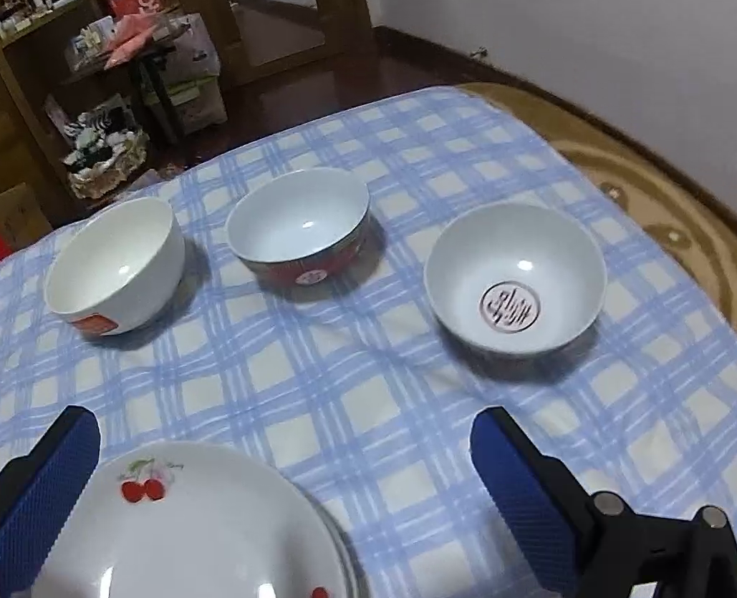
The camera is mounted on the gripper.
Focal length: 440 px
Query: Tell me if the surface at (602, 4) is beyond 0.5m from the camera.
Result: Yes
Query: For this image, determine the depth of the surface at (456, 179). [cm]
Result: It's roughly 38.9cm from the lens.
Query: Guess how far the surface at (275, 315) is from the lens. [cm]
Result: Estimated at 30.6cm.
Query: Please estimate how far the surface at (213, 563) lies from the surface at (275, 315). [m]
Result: I get 0.172m.
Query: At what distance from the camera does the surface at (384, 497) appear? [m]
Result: The surface at (384, 497) sits about 0.227m away.
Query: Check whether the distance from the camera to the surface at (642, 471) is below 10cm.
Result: No
